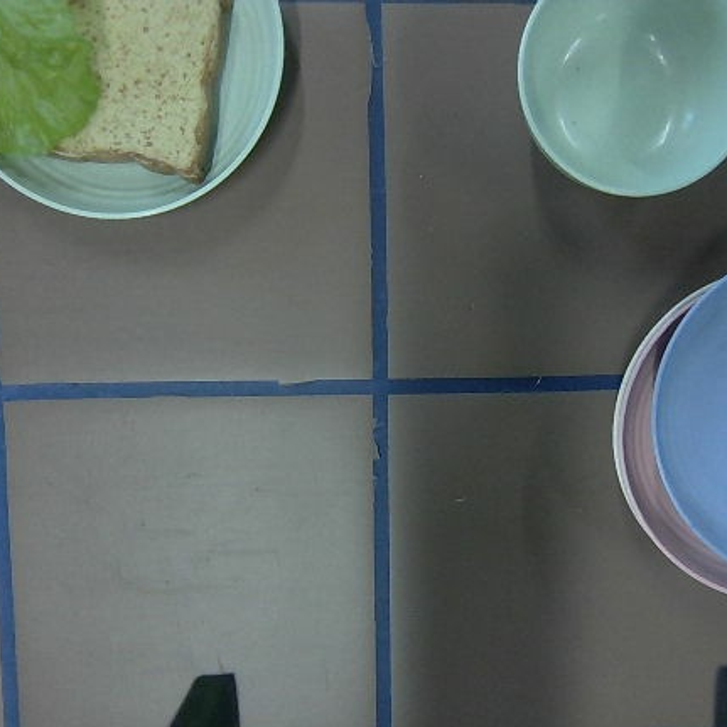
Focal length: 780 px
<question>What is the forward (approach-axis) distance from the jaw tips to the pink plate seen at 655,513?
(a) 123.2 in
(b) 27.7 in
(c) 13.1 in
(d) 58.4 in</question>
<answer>(c)</answer>
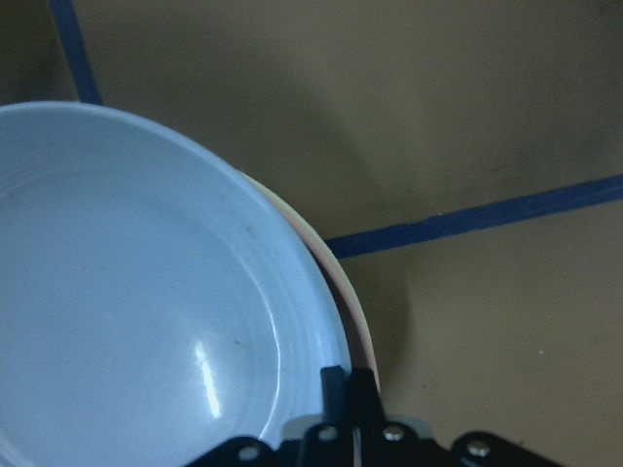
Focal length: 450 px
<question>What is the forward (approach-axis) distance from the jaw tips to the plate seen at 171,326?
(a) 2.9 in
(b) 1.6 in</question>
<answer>(b)</answer>
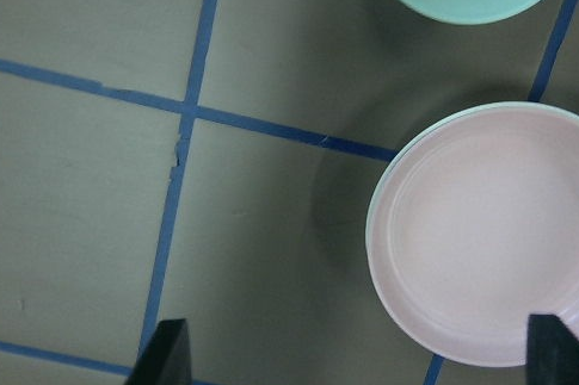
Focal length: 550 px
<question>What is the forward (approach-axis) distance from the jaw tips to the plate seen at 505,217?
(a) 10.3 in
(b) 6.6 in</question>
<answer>(a)</answer>
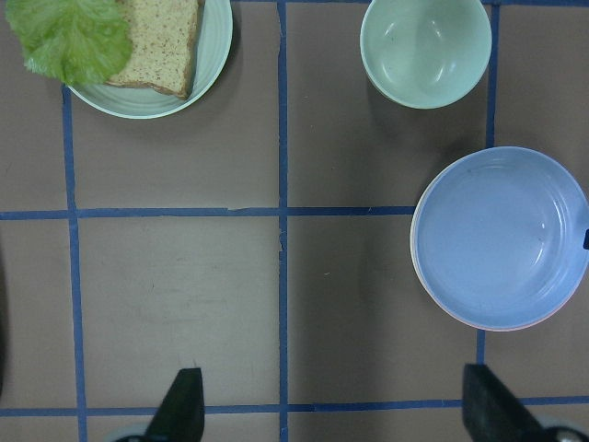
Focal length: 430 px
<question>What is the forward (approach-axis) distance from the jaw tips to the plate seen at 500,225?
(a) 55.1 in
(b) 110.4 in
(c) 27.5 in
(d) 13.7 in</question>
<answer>(d)</answer>
